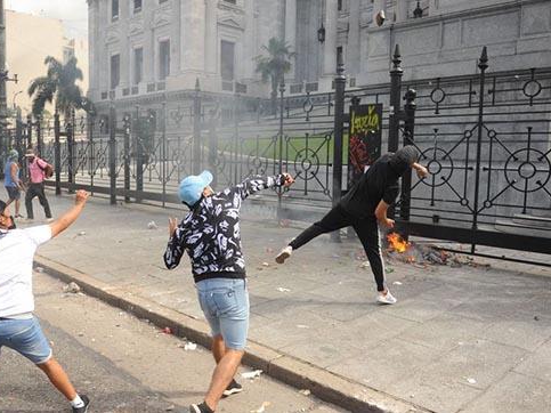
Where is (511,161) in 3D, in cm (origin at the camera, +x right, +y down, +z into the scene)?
(444, -85, 1047)

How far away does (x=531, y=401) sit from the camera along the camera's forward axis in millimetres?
3660

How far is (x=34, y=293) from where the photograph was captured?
21.2 ft

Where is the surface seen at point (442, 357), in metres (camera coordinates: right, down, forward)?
(1.31, 1.19, 4.35)

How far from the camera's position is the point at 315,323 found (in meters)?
5.16

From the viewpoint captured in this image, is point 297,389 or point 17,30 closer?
point 297,389

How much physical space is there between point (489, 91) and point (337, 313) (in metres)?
4.03

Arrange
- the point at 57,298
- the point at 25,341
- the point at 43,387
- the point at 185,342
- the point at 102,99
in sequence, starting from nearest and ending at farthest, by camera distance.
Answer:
the point at 25,341 < the point at 43,387 < the point at 185,342 < the point at 57,298 < the point at 102,99

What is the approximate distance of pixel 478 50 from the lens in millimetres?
11124

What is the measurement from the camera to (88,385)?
3972 millimetres

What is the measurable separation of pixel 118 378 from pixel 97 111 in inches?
2190

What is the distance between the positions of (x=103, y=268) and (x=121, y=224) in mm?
4233

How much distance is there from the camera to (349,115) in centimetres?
912

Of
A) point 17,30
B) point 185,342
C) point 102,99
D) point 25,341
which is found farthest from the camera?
point 17,30

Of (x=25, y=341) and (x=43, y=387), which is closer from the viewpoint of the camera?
(x=25, y=341)

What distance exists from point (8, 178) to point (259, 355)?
31.9 feet

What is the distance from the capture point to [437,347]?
4565 millimetres

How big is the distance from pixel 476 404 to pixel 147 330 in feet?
10.1

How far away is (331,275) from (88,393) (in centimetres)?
384

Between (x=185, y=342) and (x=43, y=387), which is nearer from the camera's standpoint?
(x=43, y=387)

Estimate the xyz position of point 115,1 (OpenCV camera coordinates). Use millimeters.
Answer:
(-17609, -22587, 58385)

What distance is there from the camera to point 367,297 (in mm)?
6044

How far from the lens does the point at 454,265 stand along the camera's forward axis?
769 centimetres
